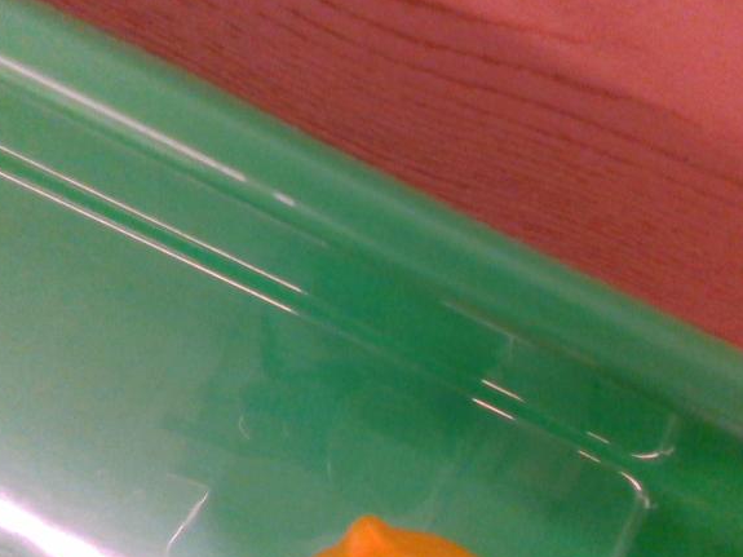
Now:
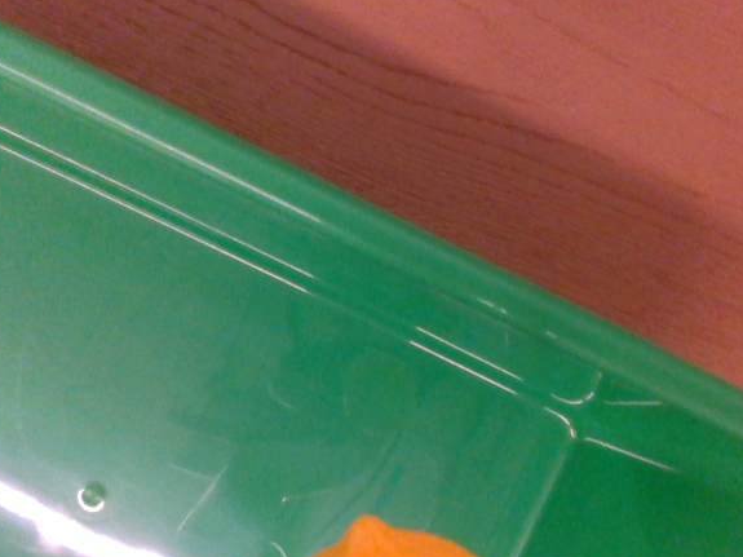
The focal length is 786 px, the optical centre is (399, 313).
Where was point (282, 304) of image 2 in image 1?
[246, 321]
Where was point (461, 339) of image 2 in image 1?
[491, 369]
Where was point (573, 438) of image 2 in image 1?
[644, 508]
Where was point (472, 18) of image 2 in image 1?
out of view
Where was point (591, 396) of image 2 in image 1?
[667, 451]
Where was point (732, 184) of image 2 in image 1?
out of view
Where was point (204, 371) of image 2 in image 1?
[139, 413]
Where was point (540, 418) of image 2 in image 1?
[598, 476]
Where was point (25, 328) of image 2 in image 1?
out of view
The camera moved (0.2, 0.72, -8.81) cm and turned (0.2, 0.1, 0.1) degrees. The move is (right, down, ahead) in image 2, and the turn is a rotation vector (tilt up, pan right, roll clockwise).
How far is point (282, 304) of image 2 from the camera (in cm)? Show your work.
Same point in image 1: (246, 321)
Lens distortion: small
Corrected for the turn = (246, 321) rotated by (-0.2, -0.1, -0.1) degrees = (245, 324)
Parallax in x = 245 - 282 = -37 px
Pixels from centre = 245 - 399 = -154 px
Depth = (focal length · move right - pixels from centre · move ahead) / parallax = (786 · 0.2 - (-154) · (-8.81)) / (-37) = (157.2 - 1356.74) / (-37) = -1199.54 / (-37) = 32.4 cm
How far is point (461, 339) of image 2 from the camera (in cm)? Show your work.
Same point in image 1: (491, 369)
Lens distortion: small
Corrected for the turn = (491, 369) rotated by (-0.2, -0.1, -0.1) degrees = (490, 372)
Parallax in y = 372 - 339 = 33 px
Pixels from centre = 372 - 313 = 59 px
Depth = (focal length · move down - pixels from centre · move ahead) / parallax = (786 · 0.72 - 59 · (-8.81)) / 33 = (565.92 - (-519.79)) / 33 = 1085.71 / 33 = 32.9 cm
